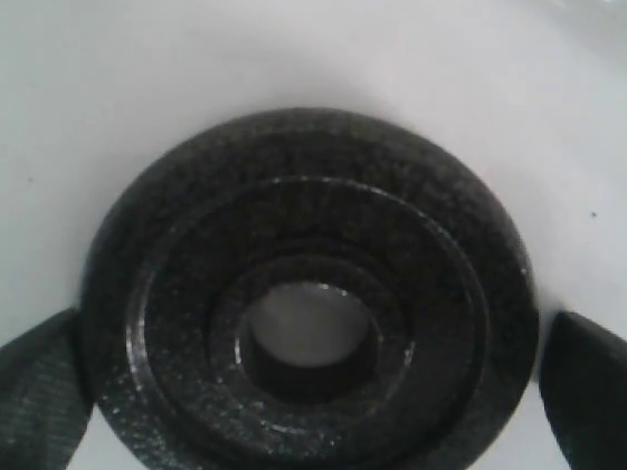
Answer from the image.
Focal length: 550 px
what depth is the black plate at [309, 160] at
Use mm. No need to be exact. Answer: Approximately 92 mm.
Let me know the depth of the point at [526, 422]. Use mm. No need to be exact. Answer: Depth: 124 mm.
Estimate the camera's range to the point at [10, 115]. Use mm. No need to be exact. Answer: Around 95 mm.
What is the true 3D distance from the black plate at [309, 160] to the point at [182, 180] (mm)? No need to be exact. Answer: The distance is about 22 mm.
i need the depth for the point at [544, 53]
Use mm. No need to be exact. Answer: That's 93 mm.
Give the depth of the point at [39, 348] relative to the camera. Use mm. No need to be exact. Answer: It's roughly 100 mm from the lens.
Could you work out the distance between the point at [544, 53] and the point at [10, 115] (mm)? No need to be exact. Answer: Roughly 92 mm.
